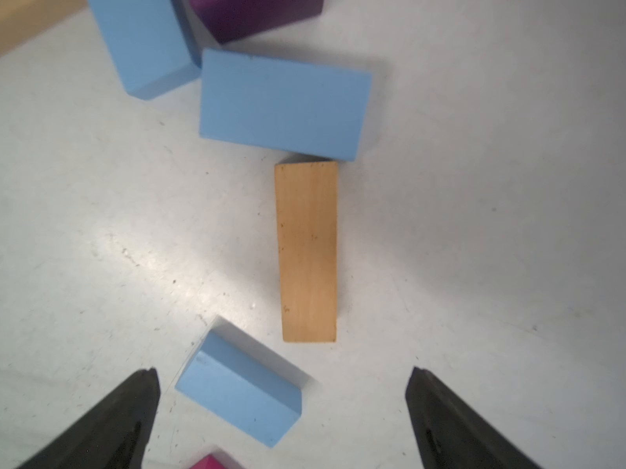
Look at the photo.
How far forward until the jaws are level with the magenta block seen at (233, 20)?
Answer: Estimated 4.8 cm.
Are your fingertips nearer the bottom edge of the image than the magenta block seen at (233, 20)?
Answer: Yes.
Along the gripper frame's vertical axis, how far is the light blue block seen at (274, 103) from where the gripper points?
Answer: It's 8.5 cm up in the gripper's frame.
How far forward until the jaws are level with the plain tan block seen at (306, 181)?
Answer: Estimated 3.5 cm.
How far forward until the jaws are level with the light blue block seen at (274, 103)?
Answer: Estimated 4.1 cm.
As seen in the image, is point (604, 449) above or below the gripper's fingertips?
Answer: Point (604, 449) appears below the gripper's fingertips in the image.
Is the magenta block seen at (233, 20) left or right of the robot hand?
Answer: Going by the photo, left.
